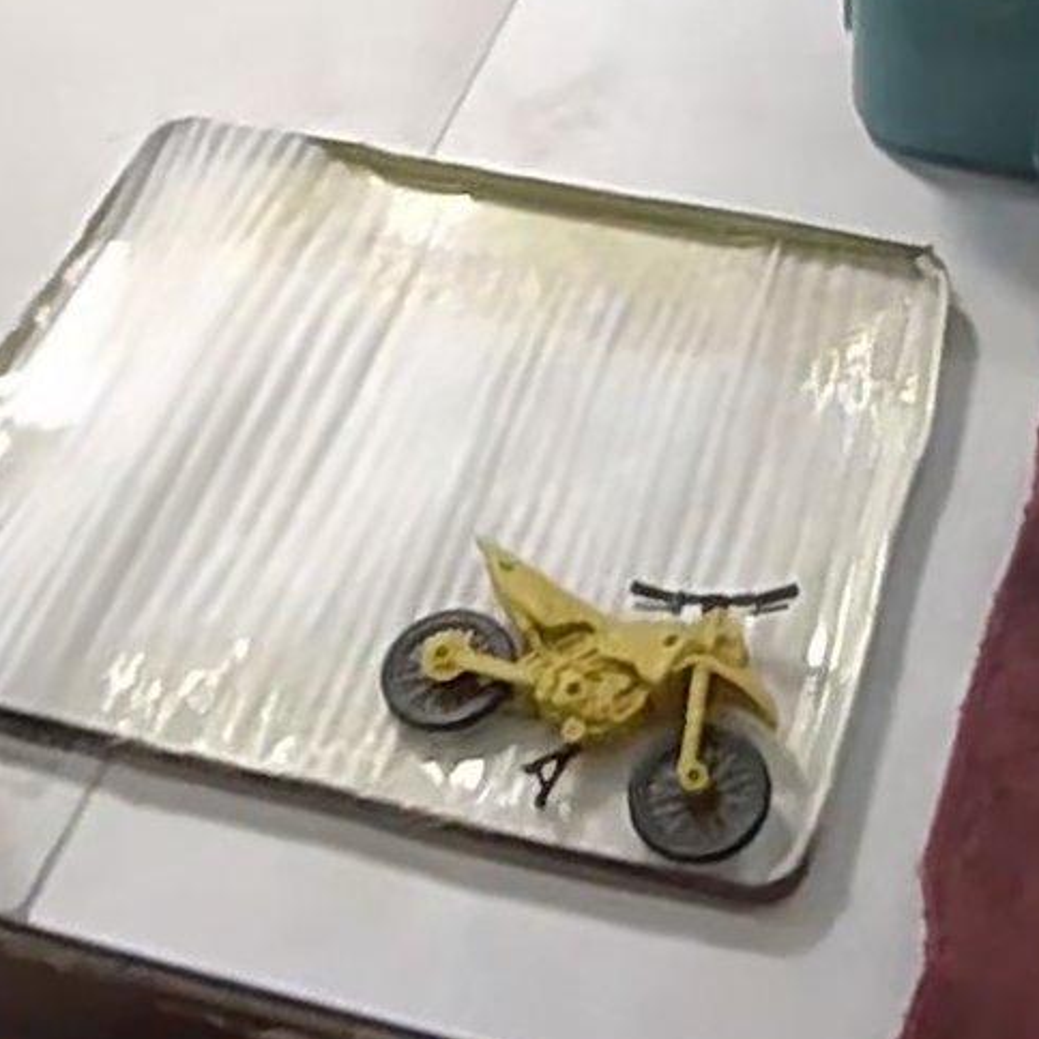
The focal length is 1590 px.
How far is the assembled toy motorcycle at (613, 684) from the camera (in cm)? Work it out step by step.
Opposite edges: (378, 674), (777, 729)
Real span: about 11.5 cm
Span in pixels = sqrt((777 - 378)^2 + (729 - 674)^2) = 403 px
Distance = focal length * real span / span in pixels = 1590 * 11.5 / 403 = 45.4 cm
